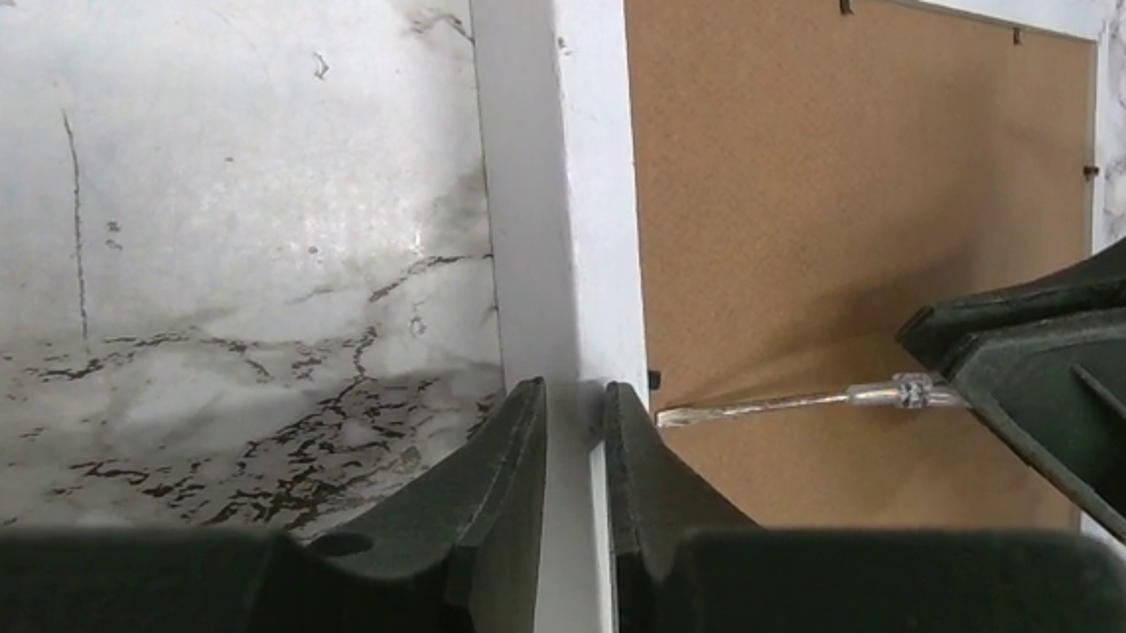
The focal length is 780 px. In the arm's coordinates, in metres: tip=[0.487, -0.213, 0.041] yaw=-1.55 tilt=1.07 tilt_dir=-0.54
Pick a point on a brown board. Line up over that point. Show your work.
Brown board: at (843, 172)
Where the gripper would land: (574, 399)
Error right in the picture ≈ 0.100 m
Error up in the picture ≈ 0.052 m
Picture right, in the arm's axes = (cos(yaw), sin(yaw)) = (cos(-1.55), sin(-1.55)) = (0.021, -1.000)
Picture up, in the arm's axes = (-sin(yaw), cos(yaw)) = (1.000, 0.021)
Move = error right * picture right + error up * picture up = 0.100 * (0.021, -1.000) + 0.052 * (1.000, 0.021) = (0.054, -0.099) m
New position = tip + move = (0.487, -0.213) + (0.054, -0.099) = (0.541, -0.312) m
Distance to move = sqrt(0.054^2 + (-0.099)^2) = 0.113 m
Lined up before the move (within 0.02 m)? 0.113 >= 0.02, so no
